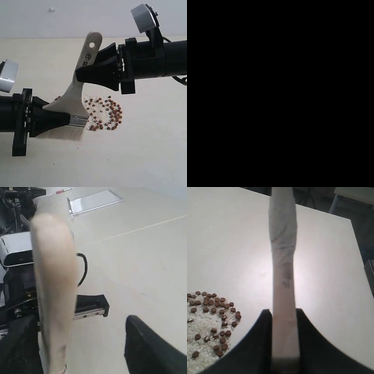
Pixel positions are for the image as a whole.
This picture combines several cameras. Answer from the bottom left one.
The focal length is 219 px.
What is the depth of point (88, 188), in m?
1.78
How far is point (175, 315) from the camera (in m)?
0.41
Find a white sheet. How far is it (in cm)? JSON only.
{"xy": [94, 200], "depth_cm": 137.0}
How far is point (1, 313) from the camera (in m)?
0.24
